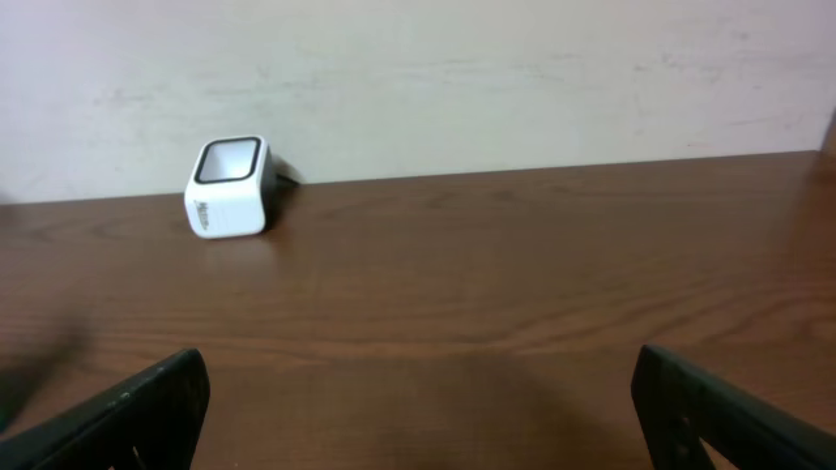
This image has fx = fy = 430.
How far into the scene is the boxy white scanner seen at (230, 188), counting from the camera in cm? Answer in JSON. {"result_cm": 48.2}
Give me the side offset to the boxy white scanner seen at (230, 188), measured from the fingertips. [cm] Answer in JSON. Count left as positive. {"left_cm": 21.2}
